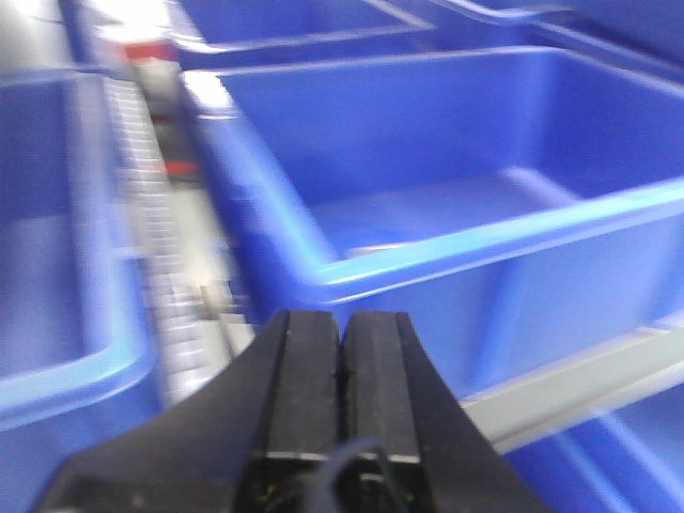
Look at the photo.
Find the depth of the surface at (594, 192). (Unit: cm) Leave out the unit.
66.2
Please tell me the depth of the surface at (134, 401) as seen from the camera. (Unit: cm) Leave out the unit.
24.7
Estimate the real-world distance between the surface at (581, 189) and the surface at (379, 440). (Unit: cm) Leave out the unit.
68.3
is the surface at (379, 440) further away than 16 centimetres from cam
No
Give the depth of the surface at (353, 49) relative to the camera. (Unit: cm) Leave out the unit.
71.8
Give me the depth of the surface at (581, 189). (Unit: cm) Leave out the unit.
67.7
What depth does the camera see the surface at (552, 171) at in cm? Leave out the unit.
71.5
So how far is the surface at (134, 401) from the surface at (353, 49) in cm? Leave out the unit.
58.6
